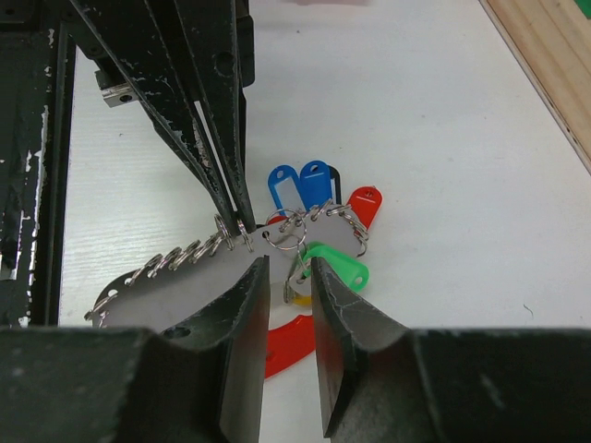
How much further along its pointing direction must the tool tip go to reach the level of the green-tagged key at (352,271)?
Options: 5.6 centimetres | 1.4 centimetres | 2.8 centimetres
2.8 centimetres
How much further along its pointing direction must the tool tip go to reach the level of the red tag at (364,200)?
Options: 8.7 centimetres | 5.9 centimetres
8.7 centimetres
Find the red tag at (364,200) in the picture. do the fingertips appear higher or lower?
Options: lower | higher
lower
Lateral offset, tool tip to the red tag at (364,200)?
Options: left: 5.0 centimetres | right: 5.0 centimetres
right: 5.0 centimetres
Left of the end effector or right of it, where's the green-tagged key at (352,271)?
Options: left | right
right
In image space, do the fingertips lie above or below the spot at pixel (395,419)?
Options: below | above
above
